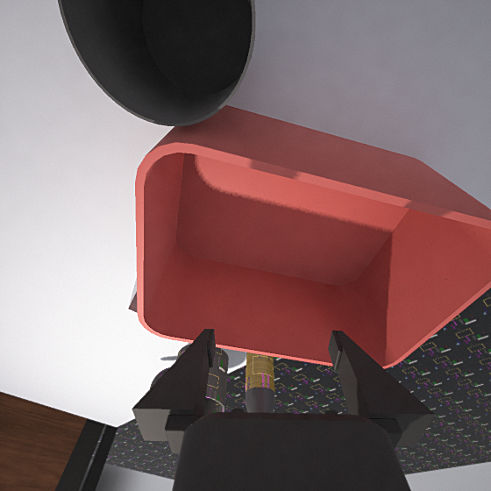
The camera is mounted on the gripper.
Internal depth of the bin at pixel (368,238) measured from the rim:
10.8 centimeters
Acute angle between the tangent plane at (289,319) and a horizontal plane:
90 deg
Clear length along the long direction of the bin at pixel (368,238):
22.7 centimeters
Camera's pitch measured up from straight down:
38 deg
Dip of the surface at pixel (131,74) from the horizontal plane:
90 deg
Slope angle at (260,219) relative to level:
0 deg
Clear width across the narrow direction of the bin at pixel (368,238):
16.3 centimeters
